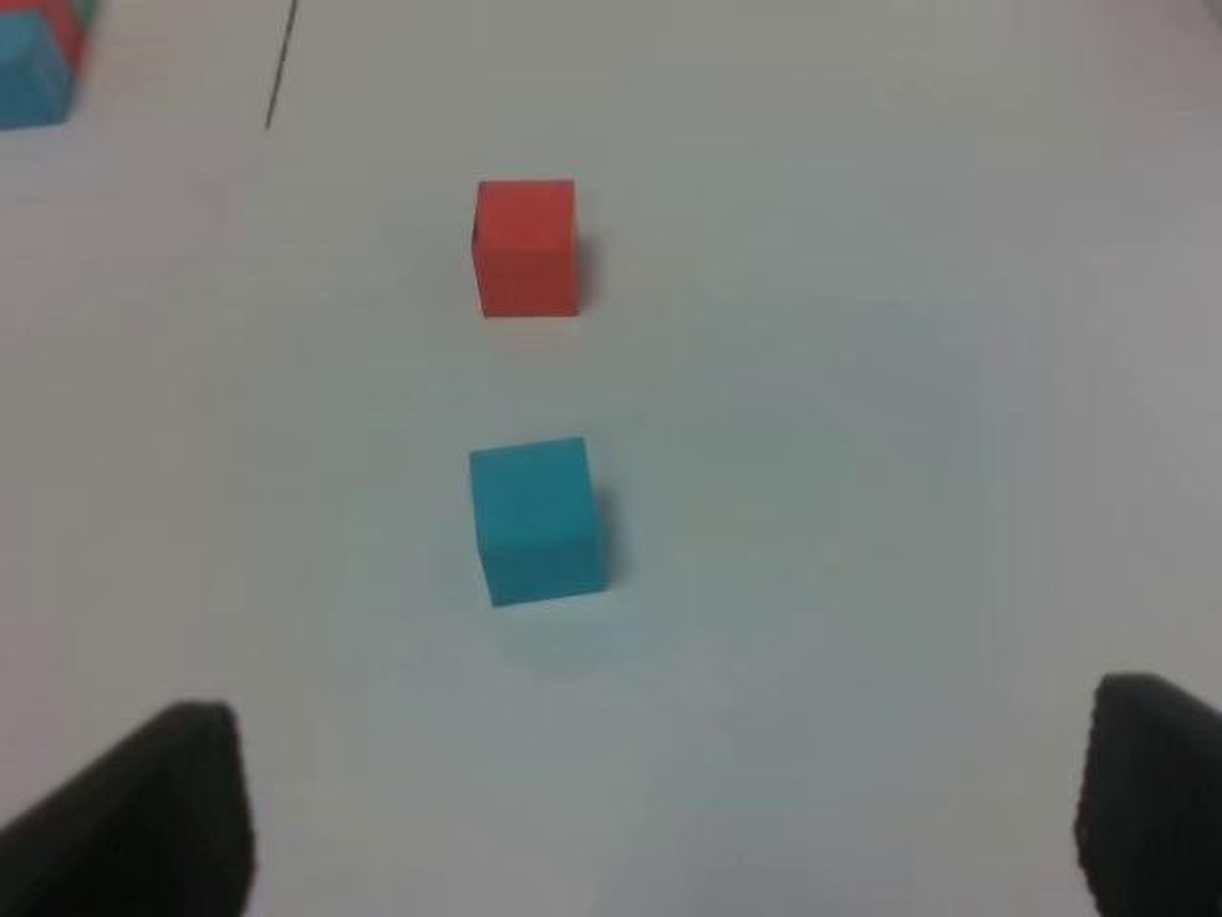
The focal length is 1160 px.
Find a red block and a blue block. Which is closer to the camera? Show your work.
Red block: pixel (526, 247), depth ≈ 45.4 cm
Blue block: pixel (539, 522), depth ≈ 37.3 cm
Compare the depths: 37.3 < 45.4
Closer to the camera: blue block
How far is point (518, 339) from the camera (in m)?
0.478
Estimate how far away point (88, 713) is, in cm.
38.2
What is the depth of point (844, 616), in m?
0.394
